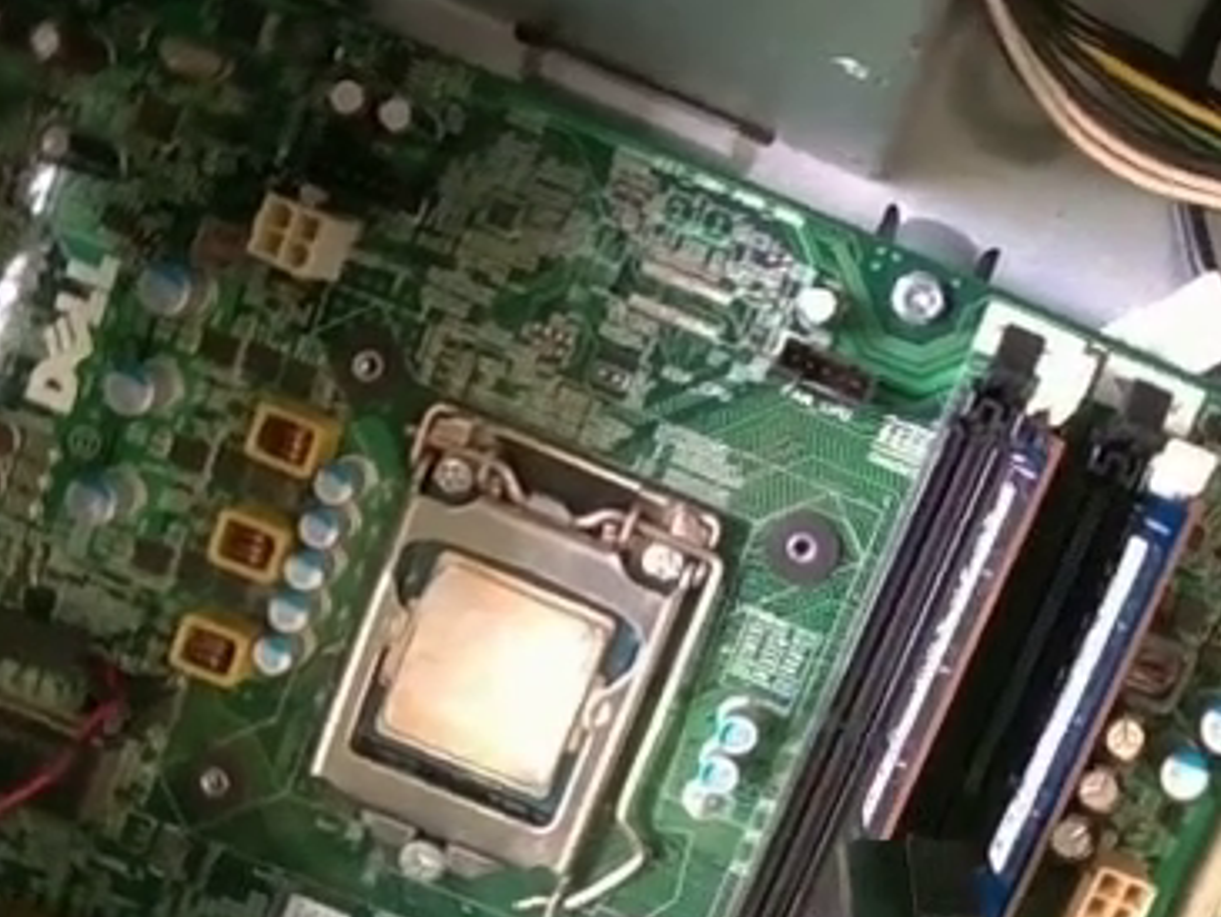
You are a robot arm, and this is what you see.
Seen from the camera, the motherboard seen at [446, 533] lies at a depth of 0.210 meters.
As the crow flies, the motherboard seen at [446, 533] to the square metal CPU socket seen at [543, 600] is 0.019 meters.
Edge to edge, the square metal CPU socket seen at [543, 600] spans 0.051 meters.
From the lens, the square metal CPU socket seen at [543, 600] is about 0.210 meters away.
